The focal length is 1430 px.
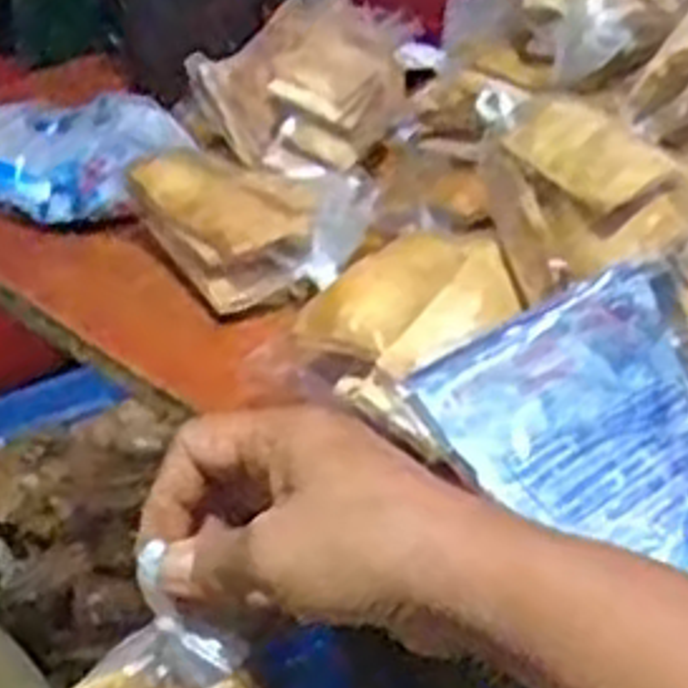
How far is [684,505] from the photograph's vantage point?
0.48 m

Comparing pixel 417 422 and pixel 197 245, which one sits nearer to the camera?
pixel 417 422

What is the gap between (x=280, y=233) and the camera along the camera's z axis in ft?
1.97

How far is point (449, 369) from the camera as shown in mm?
507

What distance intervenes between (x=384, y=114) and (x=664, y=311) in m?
0.28

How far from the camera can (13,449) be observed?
1475 mm

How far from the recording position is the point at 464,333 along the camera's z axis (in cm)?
51.5

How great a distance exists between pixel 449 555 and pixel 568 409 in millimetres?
129

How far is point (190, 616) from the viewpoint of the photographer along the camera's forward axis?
1.565 feet

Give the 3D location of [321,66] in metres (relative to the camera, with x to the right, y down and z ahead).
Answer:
(-0.011, -0.133, 0.703)

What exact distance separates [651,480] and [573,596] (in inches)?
4.70

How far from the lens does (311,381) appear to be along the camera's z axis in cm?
54.0

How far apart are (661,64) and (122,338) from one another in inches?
9.65

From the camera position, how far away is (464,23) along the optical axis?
0.65 m

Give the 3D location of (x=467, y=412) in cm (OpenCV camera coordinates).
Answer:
(4.3, 2.4, 50.2)

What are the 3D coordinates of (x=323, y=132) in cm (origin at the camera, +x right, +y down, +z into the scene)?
(-1.0, -9.8, 67.8)

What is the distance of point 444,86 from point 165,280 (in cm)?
15.6

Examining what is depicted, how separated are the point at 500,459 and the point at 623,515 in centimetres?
4.6

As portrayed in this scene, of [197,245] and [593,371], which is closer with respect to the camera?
[593,371]

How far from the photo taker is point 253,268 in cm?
60.8
